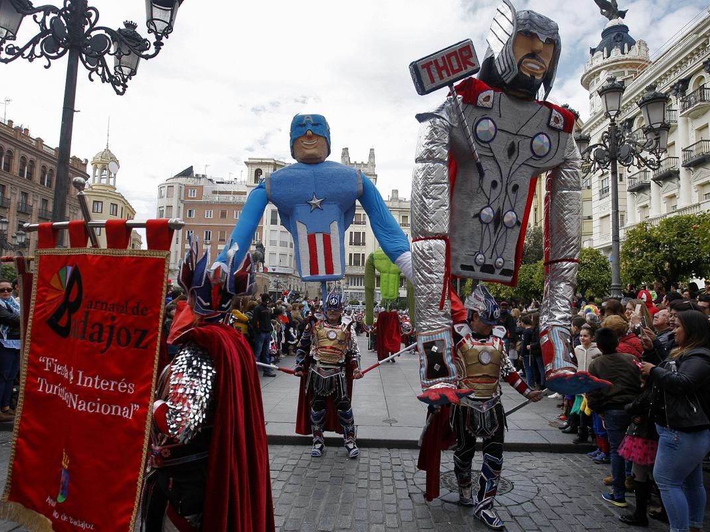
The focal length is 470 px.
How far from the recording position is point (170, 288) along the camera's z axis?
10791mm

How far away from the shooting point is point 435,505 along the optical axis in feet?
13.3

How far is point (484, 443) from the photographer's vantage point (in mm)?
3793

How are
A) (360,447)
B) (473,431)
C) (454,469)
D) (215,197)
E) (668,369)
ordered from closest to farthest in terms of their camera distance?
(668,369)
(473,431)
(454,469)
(360,447)
(215,197)

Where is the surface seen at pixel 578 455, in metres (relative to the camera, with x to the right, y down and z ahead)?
(2.69, 2.27, 5.54)

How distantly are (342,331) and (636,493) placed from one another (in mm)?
3281

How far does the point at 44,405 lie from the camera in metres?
2.29

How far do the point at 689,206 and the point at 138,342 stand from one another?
24093 millimetres

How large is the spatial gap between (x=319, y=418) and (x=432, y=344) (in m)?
2.81

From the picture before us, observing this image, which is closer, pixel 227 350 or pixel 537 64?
pixel 227 350

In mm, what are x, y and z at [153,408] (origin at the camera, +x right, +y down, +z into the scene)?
(-867, 615, 2034)

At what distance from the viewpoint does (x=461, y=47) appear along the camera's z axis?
3.14 metres

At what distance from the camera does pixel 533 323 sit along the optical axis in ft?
28.9

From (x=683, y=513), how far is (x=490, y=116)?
121 inches

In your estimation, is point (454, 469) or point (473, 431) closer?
point (473, 431)

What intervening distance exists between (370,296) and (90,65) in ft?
14.8

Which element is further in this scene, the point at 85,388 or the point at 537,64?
the point at 537,64

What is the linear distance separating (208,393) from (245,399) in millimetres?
247

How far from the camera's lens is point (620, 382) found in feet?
13.3

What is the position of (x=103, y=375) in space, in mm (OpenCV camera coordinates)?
(-1127, 491, 2125)

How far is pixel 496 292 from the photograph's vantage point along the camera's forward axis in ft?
77.4

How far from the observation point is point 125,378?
2095mm

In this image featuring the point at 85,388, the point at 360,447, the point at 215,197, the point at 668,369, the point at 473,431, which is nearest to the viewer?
the point at 85,388
